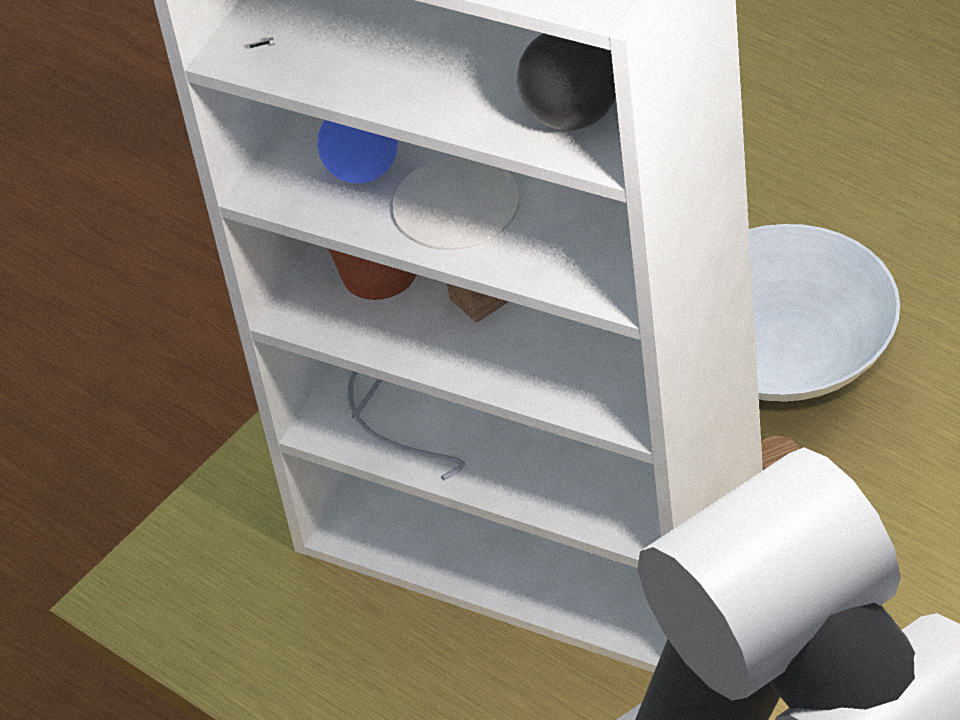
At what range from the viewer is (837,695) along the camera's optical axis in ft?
5.42

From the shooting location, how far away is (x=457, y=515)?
235.8cm

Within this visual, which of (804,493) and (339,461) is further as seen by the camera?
(339,461)

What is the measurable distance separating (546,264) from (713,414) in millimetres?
199

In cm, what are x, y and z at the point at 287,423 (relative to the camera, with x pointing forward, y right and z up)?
(226.1, -15.0, -5.0)

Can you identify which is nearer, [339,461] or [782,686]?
[782,686]

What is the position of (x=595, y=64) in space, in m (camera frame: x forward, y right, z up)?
(1.838, 0.073, 0.187)

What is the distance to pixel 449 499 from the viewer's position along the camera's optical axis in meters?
2.20

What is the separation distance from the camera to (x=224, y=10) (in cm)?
198.9

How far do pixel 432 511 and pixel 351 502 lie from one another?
0.07m

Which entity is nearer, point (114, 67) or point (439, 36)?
point (439, 36)

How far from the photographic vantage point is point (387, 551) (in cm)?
234.2

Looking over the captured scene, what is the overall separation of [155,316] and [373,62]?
1.93 m

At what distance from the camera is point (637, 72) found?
1.77 meters

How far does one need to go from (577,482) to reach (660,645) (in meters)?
0.15

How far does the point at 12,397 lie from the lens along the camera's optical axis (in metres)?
3.77

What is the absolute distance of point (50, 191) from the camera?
401.5 cm

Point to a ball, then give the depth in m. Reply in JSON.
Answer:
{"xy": [566, 82], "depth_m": 1.834}
